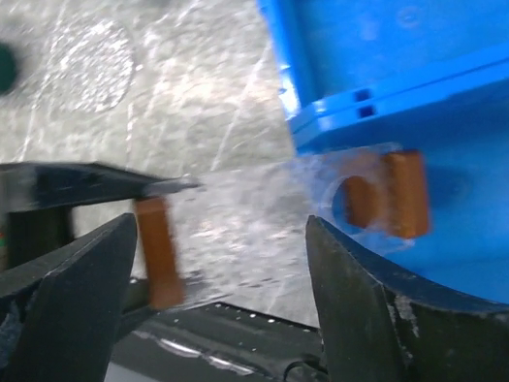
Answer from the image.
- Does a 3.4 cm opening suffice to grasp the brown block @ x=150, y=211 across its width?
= Yep.
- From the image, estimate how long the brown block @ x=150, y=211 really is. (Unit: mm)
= 60
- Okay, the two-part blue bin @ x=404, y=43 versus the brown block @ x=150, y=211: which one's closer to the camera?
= brown block
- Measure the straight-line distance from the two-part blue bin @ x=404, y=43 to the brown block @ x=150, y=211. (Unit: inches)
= 10.5
